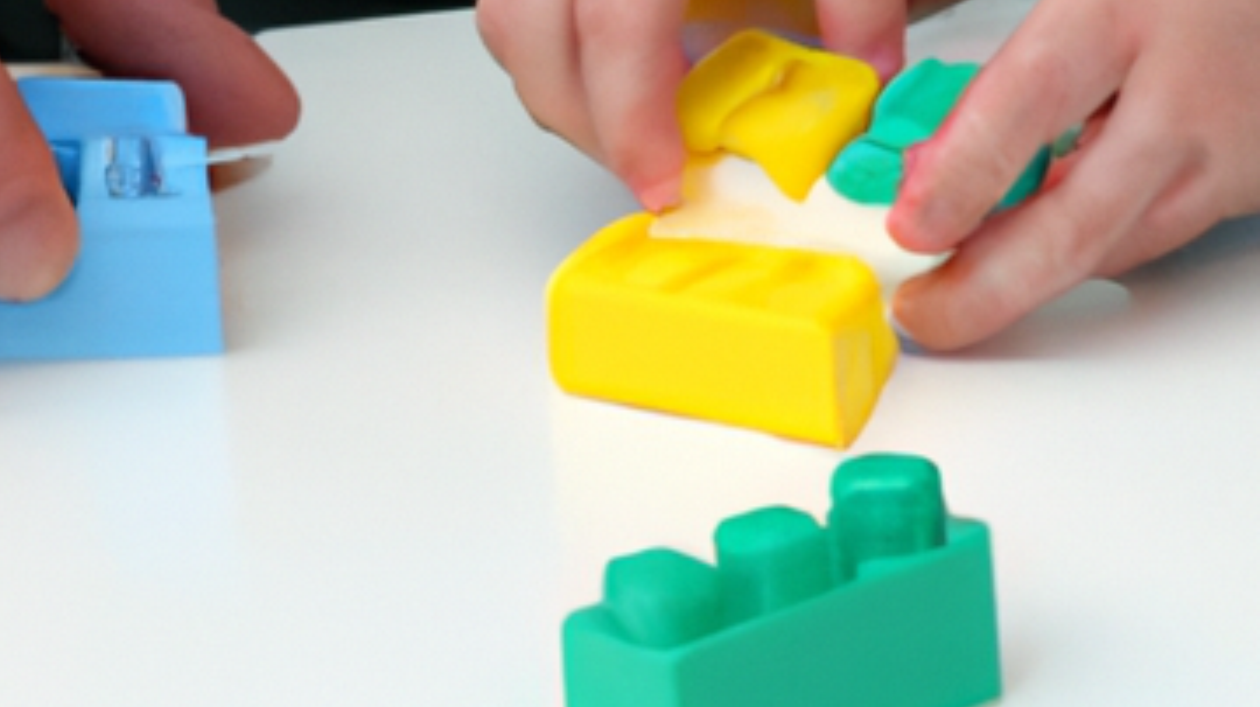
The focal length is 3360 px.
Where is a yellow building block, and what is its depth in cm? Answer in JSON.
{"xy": [722, 330], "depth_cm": 51.1}
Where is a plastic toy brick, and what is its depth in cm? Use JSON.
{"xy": [782, 645], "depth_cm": 42.1}
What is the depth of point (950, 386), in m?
0.522
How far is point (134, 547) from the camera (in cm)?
48.8
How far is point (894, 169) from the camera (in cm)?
54.7
